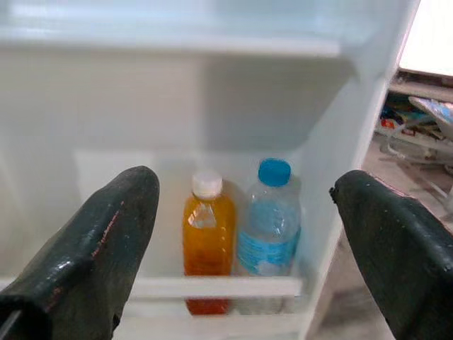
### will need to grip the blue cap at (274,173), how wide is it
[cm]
2.9

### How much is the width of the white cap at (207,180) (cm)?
3.0

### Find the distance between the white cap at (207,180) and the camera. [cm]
28.4

